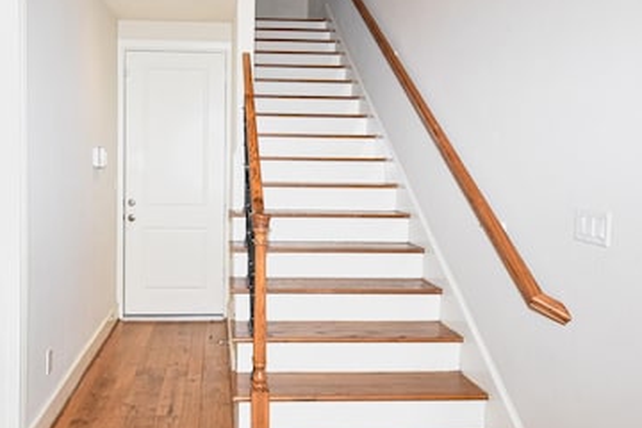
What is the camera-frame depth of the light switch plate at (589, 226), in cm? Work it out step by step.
Edge pixels: (572, 229), (611, 229)
Real size parallel to the image plane ≈ 11.5 cm
Size in pixels = 611 - 572 = 39 px
Focal length ≈ 560 px
Distance = focal length * real size / size in pixels = 560 * 11.5 / 39 = 165.1 cm
